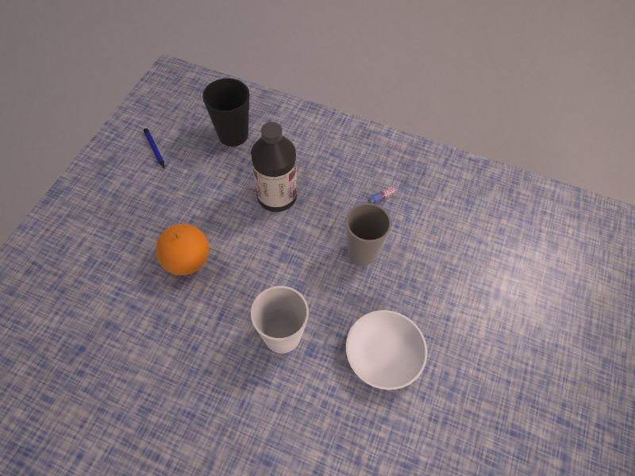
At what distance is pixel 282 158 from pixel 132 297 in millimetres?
311

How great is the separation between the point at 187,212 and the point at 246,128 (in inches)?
7.19

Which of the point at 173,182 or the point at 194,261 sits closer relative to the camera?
the point at 194,261

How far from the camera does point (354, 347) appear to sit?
0.729 metres

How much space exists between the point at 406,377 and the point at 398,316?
86 millimetres

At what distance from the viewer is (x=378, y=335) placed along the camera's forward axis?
2.454 feet

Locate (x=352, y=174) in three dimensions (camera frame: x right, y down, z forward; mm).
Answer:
(61, -111, 897)

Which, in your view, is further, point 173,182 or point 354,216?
point 173,182

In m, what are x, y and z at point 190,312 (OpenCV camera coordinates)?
(-0.191, 0.111, 0.764)

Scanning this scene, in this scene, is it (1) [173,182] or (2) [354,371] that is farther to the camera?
(1) [173,182]

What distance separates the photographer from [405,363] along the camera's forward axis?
0.727m

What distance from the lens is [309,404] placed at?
2.301ft

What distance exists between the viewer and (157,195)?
34.11 inches

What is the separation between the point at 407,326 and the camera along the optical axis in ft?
2.429

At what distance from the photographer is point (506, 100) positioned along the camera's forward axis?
1.894m

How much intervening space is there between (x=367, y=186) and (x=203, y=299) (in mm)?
336

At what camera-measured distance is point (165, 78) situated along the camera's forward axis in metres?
1.003
